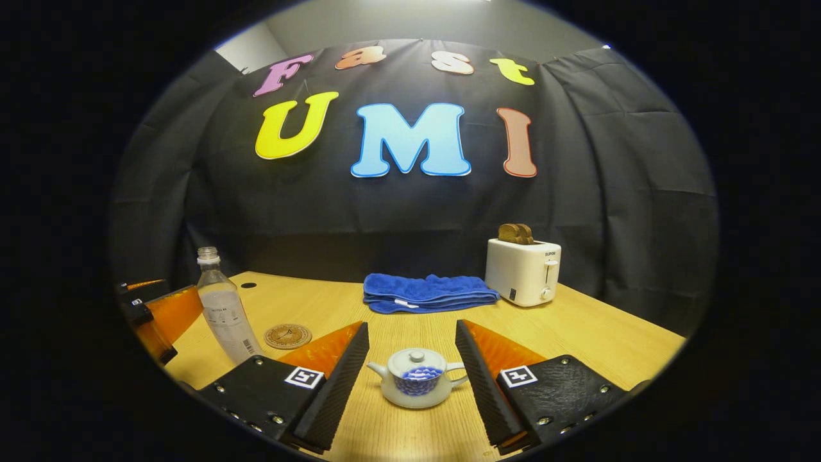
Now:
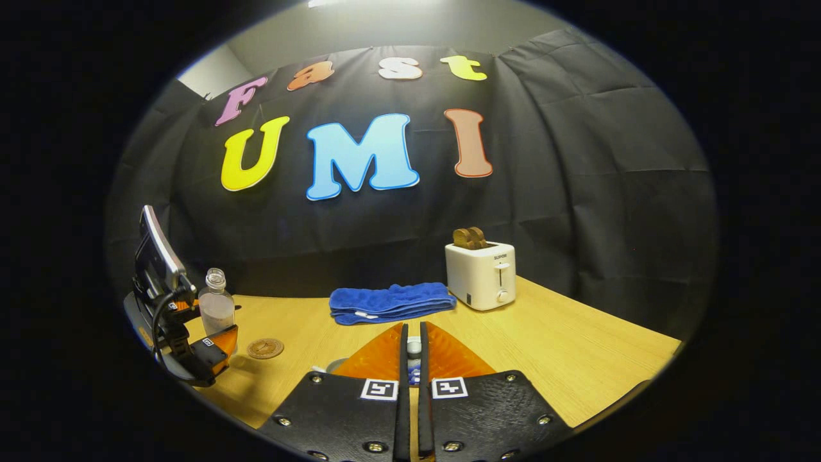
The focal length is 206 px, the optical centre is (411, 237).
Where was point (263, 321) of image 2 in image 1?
[283, 304]
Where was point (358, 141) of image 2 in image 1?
[411, 124]
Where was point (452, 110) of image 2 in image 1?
[503, 108]
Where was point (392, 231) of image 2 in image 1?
[437, 220]
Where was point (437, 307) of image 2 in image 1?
[480, 301]
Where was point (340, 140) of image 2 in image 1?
[392, 120]
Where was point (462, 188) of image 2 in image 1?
[507, 185]
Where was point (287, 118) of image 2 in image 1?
[336, 93]
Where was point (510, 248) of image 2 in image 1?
[558, 246]
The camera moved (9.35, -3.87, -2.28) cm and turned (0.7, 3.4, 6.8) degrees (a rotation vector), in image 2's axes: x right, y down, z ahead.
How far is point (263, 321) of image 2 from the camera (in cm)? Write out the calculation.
Same point in image 1: (283, 304)
Lens distortion: too large to triangulate
Depth ≈ 42.8 cm
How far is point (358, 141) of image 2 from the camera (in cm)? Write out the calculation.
Same point in image 1: (411, 124)
Lens distortion: too large to triangulate
Depth ≈ 61.5 cm
